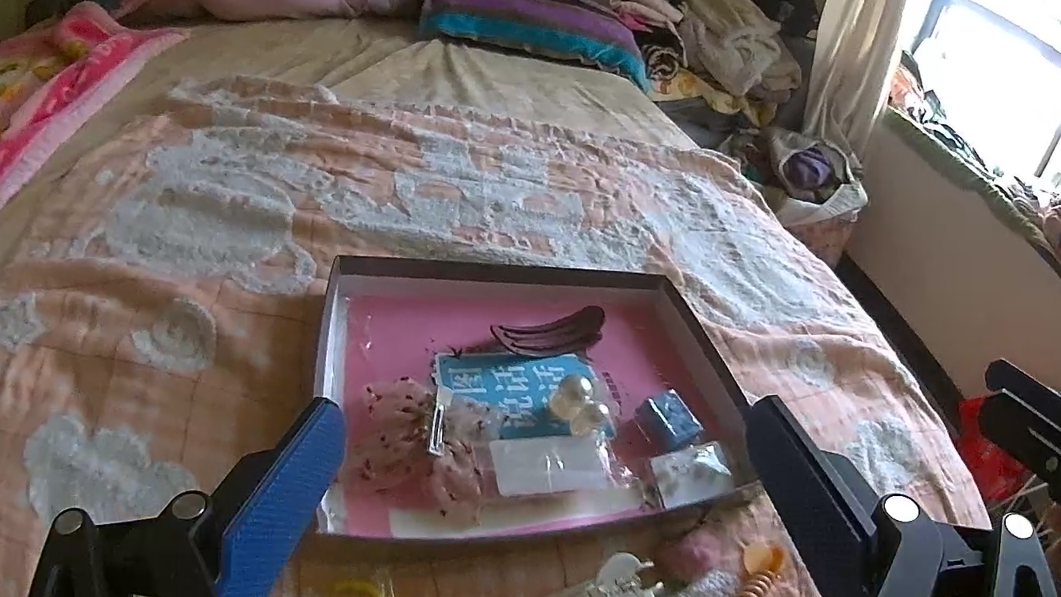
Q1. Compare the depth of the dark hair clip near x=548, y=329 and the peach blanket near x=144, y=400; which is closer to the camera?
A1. the peach blanket

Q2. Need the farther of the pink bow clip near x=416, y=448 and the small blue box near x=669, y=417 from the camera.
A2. the small blue box

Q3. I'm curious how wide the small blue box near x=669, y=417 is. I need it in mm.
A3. roughly 38 millimetres

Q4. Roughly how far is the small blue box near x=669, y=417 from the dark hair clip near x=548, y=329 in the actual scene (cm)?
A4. roughly 12.3 centimetres

